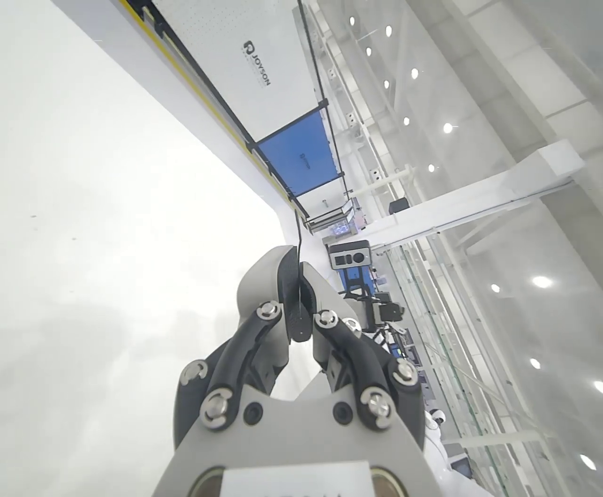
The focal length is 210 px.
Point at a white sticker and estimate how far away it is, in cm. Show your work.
Position in the image: (336, 478)
Endpoints: (223, 479), (370, 479)
Size in pixels = 370 - 223 = 147 px
True size: about 3.3 cm
Distance = focal length * true size / size in pixels = 210 * 3.3 / 147 = 4.7 cm
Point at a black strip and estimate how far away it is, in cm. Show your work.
Position in the image: (323, 104)
Endpoints: (263, 142), (327, 101)
Size in pixels = sqrt((327 - 263)^2 + (142 - 101)^2) = 76 px
True size: about 81.1 cm
Distance = focal length * true size / size in pixels = 210 * 81.1 / 76 = 224.1 cm
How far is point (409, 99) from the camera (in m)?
4.070
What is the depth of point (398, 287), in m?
4.714
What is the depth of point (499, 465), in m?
3.554
